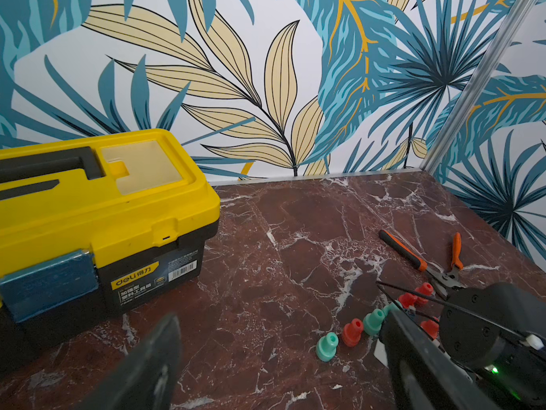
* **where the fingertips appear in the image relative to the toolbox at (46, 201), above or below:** below
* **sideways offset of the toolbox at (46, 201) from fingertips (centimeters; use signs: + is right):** -23.2
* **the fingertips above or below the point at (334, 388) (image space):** above
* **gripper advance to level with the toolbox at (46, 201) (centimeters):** 15.7
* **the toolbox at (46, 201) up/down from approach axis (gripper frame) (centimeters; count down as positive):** 5.4
